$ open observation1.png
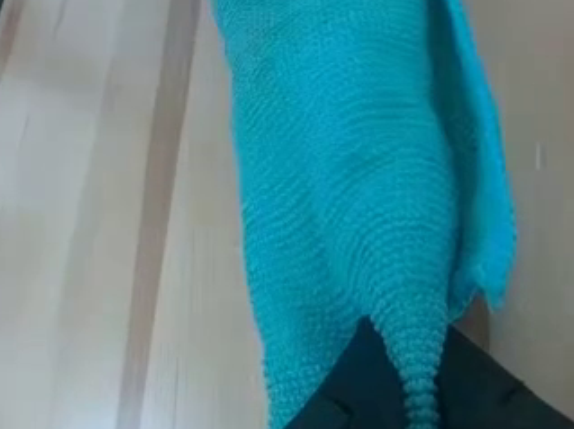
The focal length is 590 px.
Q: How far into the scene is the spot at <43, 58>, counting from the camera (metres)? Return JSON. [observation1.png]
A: {"result_m": 0.246}
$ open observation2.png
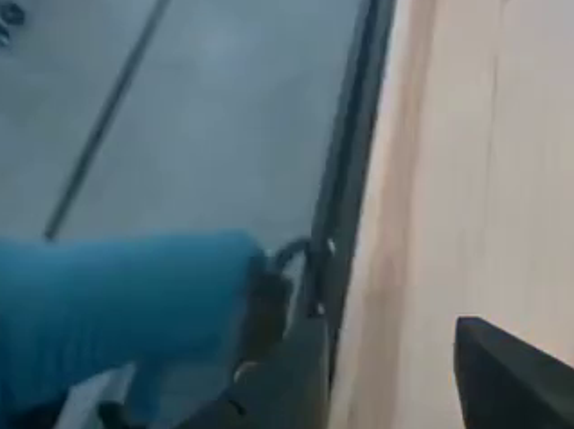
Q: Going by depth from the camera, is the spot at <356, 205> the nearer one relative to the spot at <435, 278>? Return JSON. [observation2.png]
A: {"result": false}
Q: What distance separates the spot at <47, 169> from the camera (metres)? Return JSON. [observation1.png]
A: {"result_m": 0.216}
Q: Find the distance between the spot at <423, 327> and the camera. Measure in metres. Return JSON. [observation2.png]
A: {"result_m": 0.197}
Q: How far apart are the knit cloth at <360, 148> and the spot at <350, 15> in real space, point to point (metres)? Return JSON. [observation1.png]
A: {"result_m": 0.036}
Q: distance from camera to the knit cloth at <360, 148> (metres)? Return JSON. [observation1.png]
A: {"result_m": 0.114}
